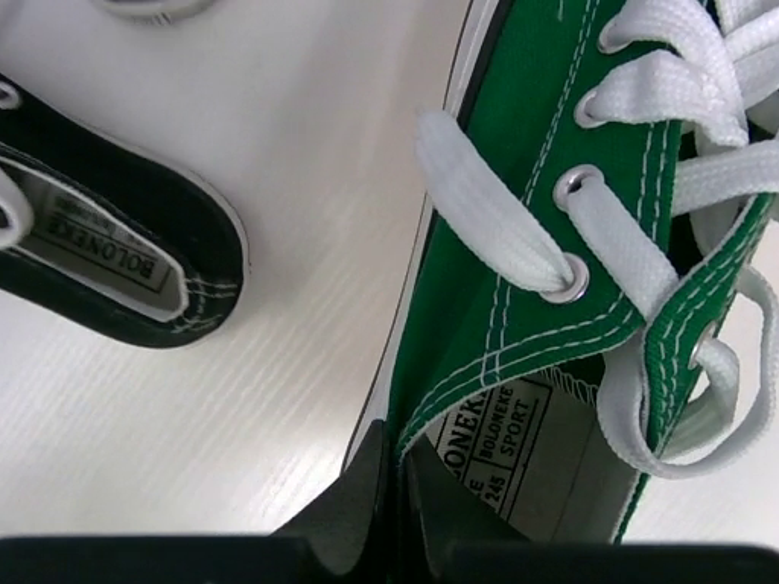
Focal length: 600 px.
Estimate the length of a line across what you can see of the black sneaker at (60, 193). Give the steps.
Real size ≈ 5.7 cm
Endpoints: (5, 290), (95, 133)
Size in pixels = √((95 − 5)² + (290 − 133)²) = 181 px
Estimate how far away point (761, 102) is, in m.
0.127
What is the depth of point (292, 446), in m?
0.250
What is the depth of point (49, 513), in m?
0.244
